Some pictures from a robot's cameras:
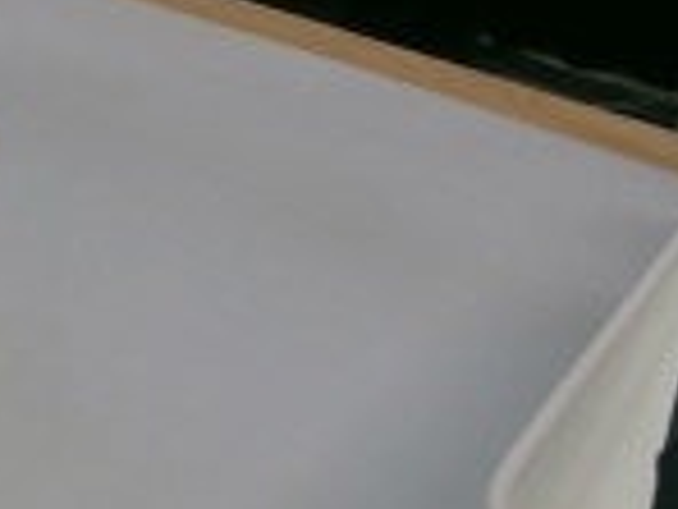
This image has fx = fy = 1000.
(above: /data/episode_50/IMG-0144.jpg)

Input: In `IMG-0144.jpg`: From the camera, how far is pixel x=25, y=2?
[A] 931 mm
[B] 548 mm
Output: B
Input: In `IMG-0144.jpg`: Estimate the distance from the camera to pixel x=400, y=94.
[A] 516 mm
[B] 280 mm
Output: A
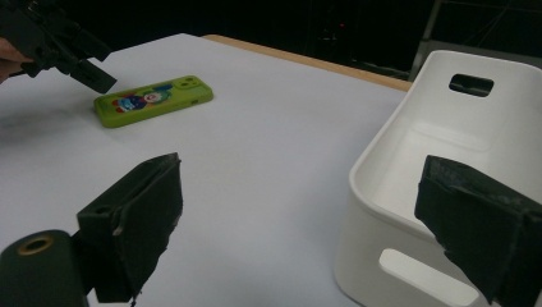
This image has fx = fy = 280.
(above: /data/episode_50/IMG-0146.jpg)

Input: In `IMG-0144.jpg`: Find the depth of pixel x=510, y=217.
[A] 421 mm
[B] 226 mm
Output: A
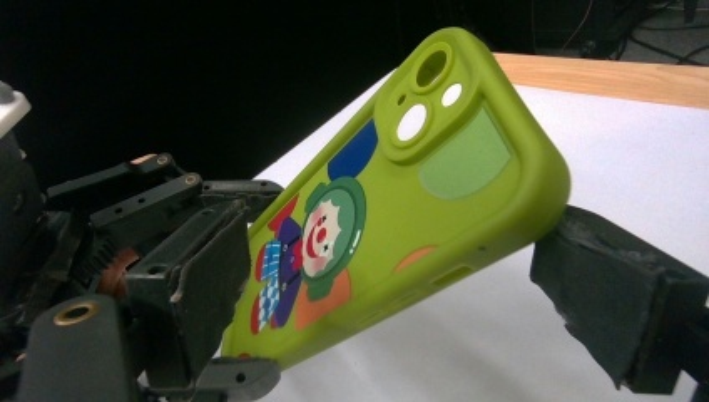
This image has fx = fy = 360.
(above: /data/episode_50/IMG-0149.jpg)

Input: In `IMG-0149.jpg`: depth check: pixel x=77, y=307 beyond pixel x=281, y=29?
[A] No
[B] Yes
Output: A
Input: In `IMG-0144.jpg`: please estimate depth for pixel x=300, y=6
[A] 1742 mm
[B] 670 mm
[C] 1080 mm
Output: A
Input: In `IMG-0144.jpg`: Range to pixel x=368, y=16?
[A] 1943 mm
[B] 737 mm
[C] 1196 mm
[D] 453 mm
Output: A
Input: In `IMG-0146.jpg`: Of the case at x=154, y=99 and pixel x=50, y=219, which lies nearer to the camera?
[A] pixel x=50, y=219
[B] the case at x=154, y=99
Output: A
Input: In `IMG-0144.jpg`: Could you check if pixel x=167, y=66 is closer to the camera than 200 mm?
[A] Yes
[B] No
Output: B
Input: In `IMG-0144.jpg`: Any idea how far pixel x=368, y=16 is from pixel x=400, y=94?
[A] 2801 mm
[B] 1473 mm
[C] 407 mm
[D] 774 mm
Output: B
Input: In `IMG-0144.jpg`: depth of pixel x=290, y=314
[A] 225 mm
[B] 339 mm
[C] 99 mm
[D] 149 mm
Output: B
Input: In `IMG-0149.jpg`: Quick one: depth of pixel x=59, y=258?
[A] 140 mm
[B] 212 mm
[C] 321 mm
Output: A
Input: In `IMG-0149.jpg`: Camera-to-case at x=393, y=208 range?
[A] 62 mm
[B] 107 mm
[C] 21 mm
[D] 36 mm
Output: B
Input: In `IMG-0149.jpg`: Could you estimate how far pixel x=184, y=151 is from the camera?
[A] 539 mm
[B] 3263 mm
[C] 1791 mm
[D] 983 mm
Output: D
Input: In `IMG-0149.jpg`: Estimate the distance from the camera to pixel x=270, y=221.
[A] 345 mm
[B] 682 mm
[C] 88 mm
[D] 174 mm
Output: D
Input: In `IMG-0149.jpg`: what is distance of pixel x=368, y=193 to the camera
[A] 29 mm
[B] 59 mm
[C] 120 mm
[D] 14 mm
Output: C
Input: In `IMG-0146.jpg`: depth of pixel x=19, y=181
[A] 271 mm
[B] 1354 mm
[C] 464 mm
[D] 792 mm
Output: A
